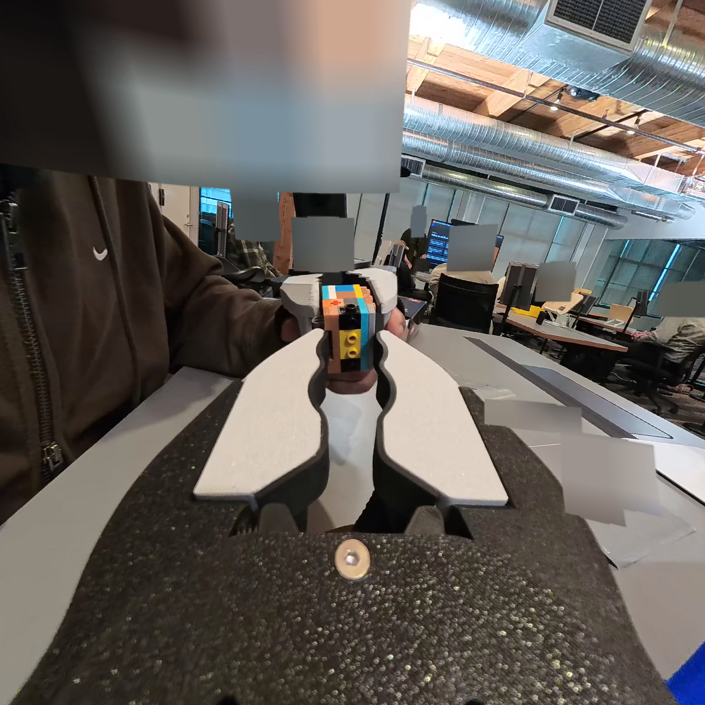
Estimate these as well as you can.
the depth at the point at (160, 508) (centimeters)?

6.0 centimeters, roughly.

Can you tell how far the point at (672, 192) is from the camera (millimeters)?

Close to 4482 millimeters.

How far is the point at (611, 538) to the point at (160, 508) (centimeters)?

Just about 31.0 centimeters.

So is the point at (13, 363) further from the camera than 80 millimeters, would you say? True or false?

True

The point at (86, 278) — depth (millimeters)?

The point at (86, 278) sits about 219 millimeters away.

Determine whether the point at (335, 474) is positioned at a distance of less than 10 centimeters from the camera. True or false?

False

